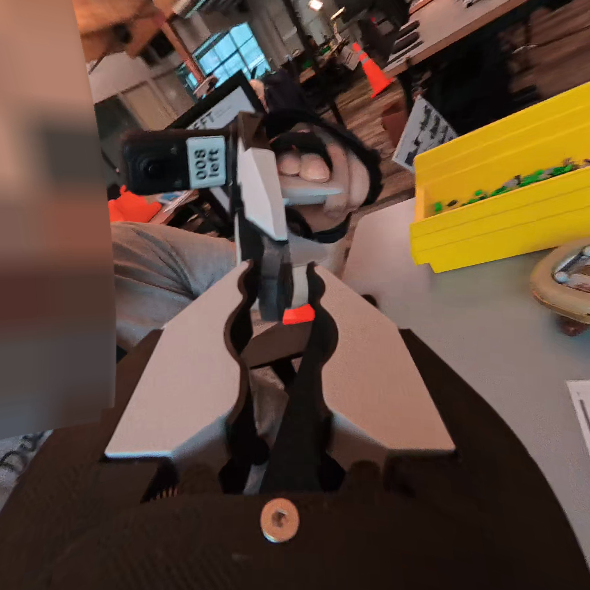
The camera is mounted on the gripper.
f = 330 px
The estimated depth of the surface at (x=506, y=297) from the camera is 39.7 cm.
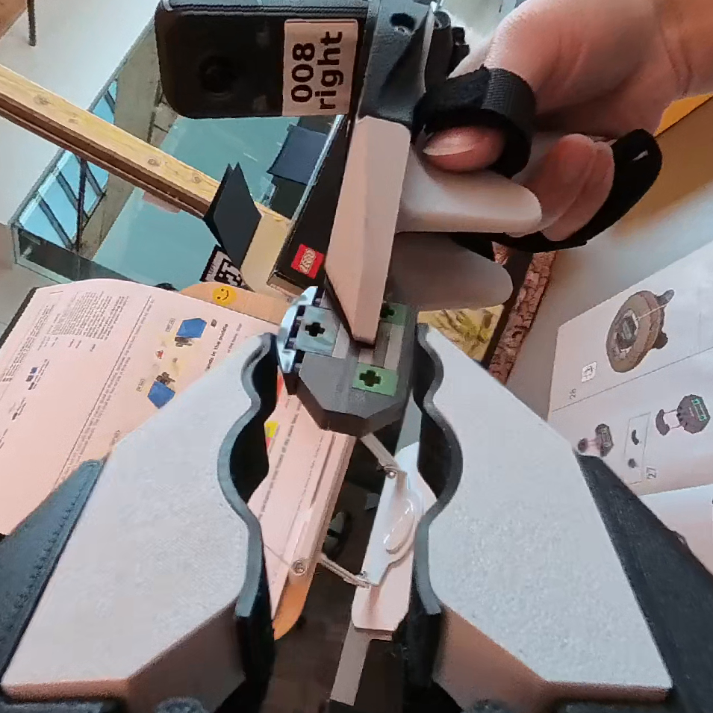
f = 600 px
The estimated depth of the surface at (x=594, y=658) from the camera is 6.4 cm.
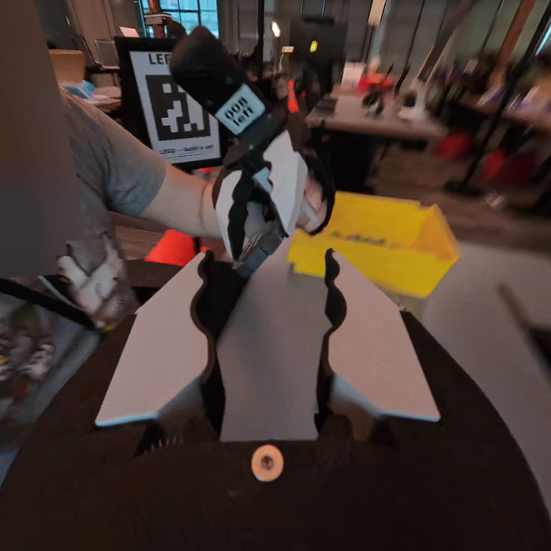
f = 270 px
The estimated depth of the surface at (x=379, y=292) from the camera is 10.1 cm.
